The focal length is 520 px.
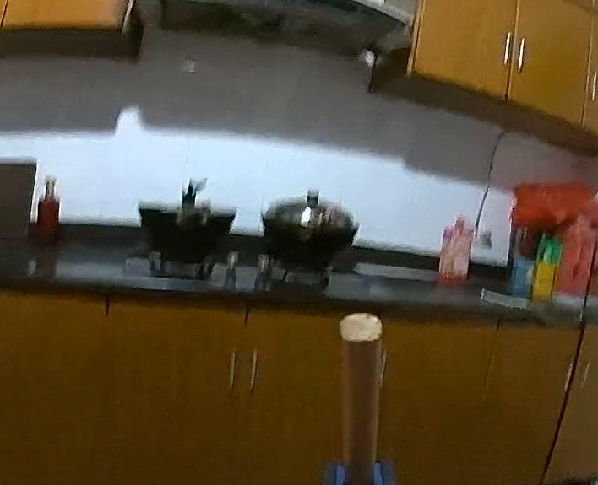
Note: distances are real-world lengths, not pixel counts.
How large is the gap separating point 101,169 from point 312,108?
807 millimetres

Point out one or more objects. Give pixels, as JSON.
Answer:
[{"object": "wooden chopstick", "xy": [362, 391]}]

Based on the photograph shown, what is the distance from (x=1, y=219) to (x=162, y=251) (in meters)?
0.683

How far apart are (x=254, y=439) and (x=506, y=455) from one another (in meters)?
0.921

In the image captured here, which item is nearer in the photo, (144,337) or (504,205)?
(144,337)

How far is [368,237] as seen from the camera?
6.692 feet

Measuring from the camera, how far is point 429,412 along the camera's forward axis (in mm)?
1544

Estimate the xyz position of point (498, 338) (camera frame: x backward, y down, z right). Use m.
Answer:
(-1.568, 0.298, 0.644)

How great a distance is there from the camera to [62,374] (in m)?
1.290

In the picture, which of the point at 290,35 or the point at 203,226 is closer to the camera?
the point at 203,226

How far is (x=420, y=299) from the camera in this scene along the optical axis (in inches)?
60.97

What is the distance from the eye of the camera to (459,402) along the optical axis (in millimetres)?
1561

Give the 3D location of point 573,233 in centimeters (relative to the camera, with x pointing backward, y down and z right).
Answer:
(-184.2, -7.5, 106.6)

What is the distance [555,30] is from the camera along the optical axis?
1.727 meters

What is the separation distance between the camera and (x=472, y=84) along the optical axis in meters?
1.682

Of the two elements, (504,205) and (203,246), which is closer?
(203,246)

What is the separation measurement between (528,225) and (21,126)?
2.060 m

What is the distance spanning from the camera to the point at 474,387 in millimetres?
1569
